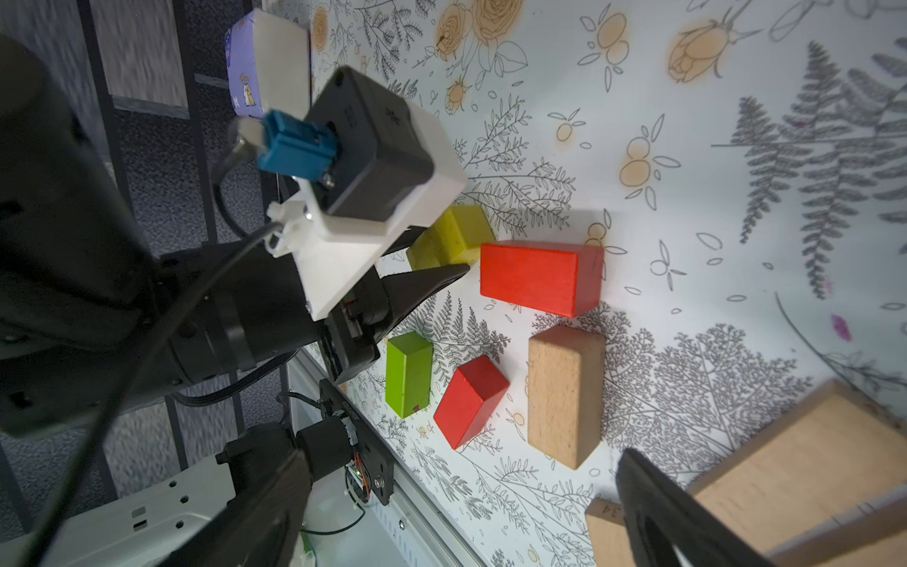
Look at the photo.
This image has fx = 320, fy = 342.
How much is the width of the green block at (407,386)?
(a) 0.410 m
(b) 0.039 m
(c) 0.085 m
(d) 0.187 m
b
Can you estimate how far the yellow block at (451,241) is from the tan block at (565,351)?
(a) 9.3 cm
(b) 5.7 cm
a
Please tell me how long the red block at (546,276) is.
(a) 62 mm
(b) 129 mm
a
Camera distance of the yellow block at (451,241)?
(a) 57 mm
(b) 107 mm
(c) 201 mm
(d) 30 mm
c
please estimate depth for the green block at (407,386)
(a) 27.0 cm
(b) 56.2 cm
a
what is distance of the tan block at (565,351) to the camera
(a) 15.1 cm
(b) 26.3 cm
a
